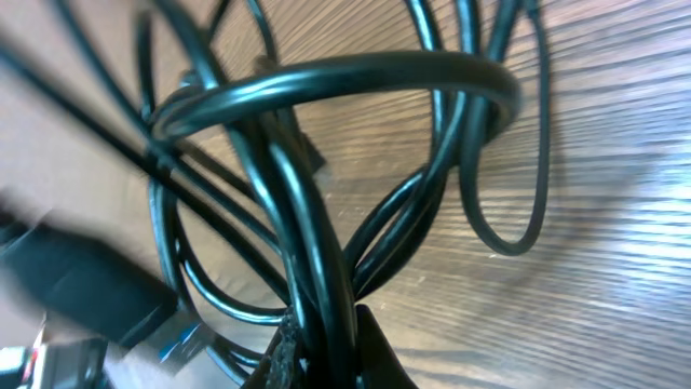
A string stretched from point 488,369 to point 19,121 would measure 89.5 cm.
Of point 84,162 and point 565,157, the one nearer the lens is point 565,157.
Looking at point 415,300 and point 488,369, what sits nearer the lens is point 488,369.
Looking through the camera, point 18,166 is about 67.3 cm away.
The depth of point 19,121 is 67.7 cm.
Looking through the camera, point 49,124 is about 70.7 cm away.
